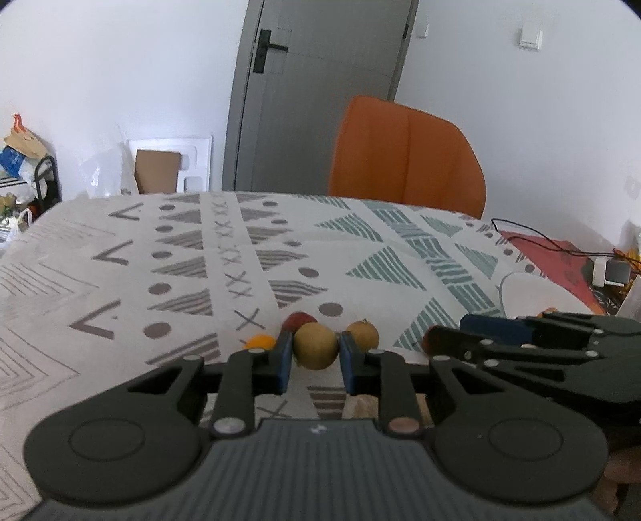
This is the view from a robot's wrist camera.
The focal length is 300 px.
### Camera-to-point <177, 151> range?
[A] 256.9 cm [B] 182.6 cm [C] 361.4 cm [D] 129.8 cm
[D] 129.8 cm

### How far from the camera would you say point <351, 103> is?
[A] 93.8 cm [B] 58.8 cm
[B] 58.8 cm

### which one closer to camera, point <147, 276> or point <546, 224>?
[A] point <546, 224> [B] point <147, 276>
[B] point <147, 276>

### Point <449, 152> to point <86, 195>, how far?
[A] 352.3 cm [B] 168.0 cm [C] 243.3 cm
[B] 168.0 cm

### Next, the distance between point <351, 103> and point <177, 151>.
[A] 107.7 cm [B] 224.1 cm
[A] 107.7 cm

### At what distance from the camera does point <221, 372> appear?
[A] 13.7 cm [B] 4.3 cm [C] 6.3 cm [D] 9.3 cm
[D] 9.3 cm

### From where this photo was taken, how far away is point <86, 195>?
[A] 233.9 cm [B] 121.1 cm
[B] 121.1 cm

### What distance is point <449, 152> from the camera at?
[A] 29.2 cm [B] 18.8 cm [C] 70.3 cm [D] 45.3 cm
[C] 70.3 cm

